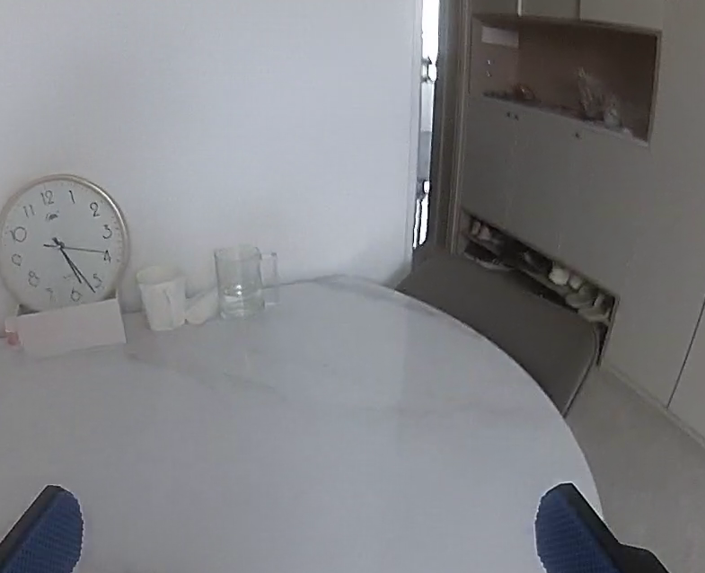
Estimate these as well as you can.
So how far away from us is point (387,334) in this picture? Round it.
Looks like 0.96 meters.
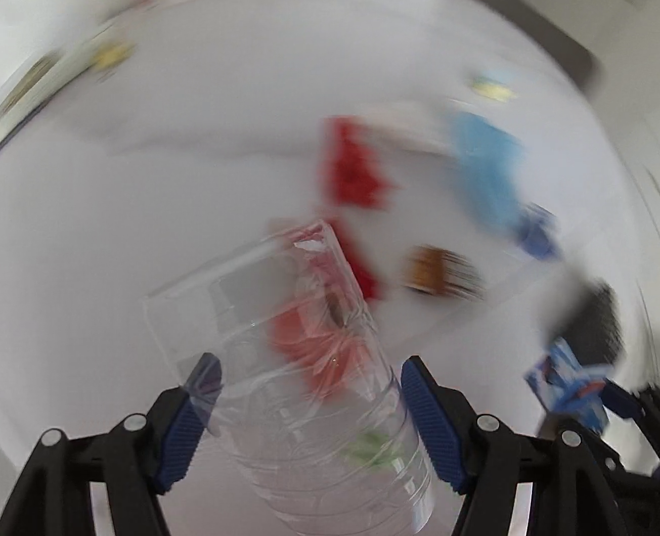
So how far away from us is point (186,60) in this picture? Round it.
Looks like 0.33 meters.
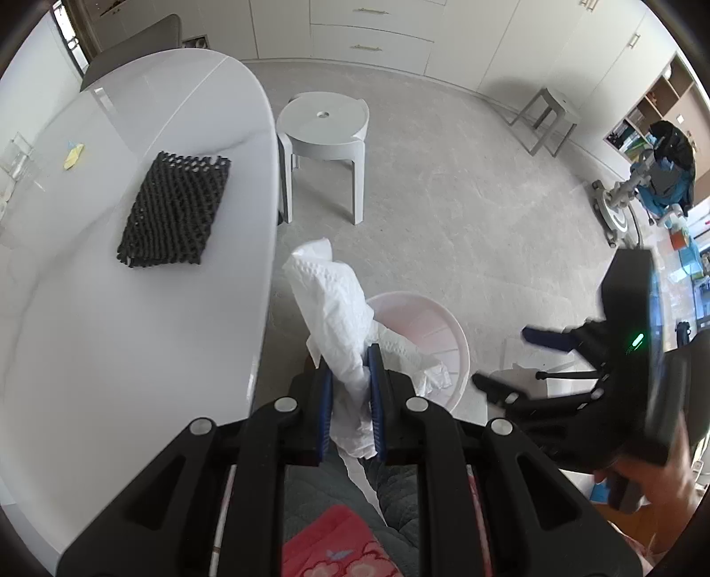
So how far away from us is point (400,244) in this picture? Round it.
Looks like 1.08 meters.
